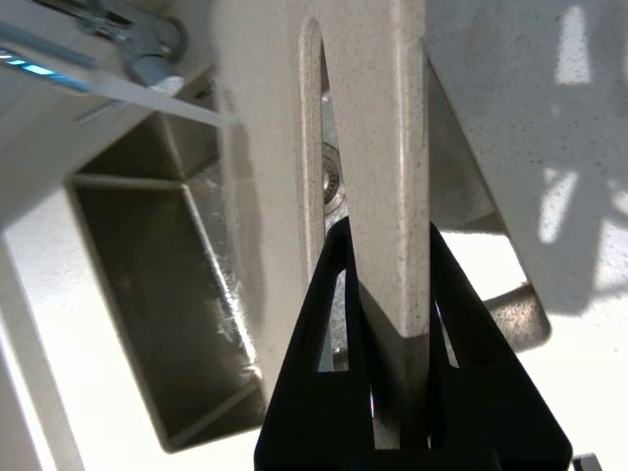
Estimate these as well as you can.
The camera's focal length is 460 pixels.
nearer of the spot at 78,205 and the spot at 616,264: the spot at 616,264
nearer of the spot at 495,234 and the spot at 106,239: the spot at 495,234
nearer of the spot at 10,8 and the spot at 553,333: the spot at 553,333
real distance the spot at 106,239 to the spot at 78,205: 6.3 centimetres
